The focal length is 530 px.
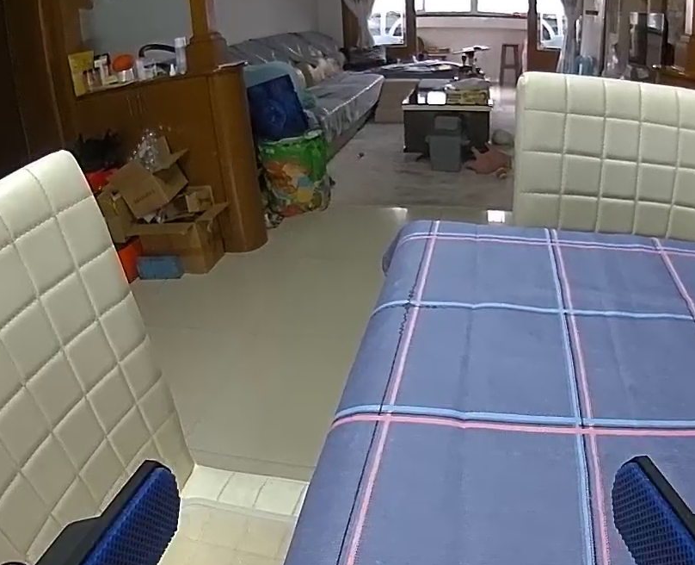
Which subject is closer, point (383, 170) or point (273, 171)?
point (273, 171)

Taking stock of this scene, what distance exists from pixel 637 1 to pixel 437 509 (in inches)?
201.80

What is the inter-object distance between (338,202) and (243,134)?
766 mm

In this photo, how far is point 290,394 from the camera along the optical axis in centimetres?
158.7

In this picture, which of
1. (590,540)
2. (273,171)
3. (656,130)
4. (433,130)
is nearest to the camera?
(590,540)

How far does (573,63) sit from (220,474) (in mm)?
5663

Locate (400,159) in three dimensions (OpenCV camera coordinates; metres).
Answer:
(0.353, -0.843, 3.569)

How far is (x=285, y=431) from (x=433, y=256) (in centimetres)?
97.6

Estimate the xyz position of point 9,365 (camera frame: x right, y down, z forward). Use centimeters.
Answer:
(-33.8, 7.4, 44.6)

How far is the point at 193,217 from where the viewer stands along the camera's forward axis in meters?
2.270

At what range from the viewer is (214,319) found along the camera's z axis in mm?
1994

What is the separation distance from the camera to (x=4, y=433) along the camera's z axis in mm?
428

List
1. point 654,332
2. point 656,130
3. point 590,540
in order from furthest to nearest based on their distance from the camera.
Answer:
1. point 656,130
2. point 654,332
3. point 590,540

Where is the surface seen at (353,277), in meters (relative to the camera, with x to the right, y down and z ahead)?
(0.026, -0.020, 2.177)

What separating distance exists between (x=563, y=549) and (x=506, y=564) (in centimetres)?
3.9

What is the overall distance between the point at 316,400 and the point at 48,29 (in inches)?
83.82

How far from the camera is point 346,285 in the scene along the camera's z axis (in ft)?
6.998

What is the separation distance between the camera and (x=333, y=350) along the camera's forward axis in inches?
69.41

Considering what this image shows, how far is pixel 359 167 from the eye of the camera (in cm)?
346.3

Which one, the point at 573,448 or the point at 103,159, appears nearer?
the point at 573,448

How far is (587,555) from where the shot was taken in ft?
0.893

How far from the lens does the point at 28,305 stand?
0.475m

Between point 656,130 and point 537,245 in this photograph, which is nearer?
point 537,245
